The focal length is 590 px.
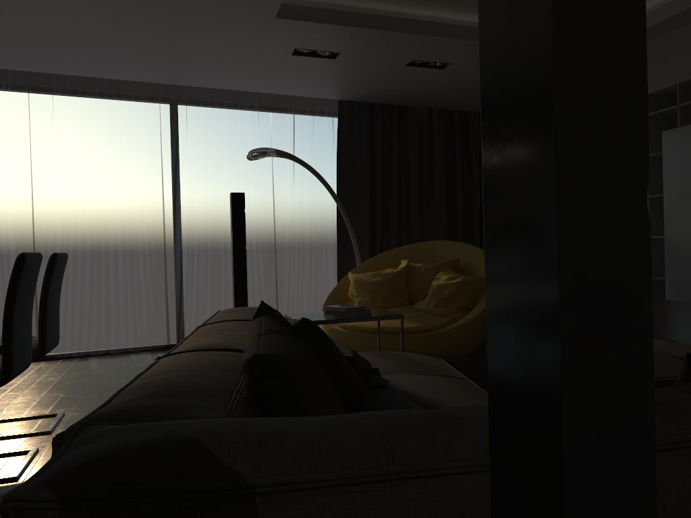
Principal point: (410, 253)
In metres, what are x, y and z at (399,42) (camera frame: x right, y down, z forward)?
(-0.09, -1.59, 4.49)

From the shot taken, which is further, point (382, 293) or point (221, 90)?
point (221, 90)

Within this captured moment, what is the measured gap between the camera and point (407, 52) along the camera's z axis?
472 cm

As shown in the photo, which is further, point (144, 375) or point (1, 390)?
point (1, 390)

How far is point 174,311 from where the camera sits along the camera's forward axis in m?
5.91

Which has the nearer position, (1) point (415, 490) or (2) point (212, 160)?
(1) point (415, 490)

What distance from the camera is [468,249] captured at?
507 centimetres

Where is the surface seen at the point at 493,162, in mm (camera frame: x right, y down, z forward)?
(60, -65, 430)

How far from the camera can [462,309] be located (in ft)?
14.8

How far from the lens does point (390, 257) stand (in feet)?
17.6

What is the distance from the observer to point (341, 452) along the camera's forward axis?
2.50 feet

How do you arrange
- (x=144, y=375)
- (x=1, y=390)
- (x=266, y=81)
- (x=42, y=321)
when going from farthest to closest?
(x=266, y=81) → (x=1, y=390) → (x=42, y=321) → (x=144, y=375)

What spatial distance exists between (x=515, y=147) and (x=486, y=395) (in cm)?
188

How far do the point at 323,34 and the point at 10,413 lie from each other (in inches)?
126

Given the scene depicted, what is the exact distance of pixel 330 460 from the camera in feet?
2.45

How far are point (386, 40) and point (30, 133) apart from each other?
3.43 meters

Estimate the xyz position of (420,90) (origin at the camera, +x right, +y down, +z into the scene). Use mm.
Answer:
(100, -1611, 5888)

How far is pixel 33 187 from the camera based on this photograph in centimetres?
537

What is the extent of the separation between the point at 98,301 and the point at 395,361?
413 centimetres

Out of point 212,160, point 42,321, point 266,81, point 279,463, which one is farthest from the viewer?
point 212,160

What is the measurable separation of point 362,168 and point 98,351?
3.14 m

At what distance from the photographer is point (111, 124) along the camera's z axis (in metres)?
5.62

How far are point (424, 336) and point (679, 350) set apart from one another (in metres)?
1.87
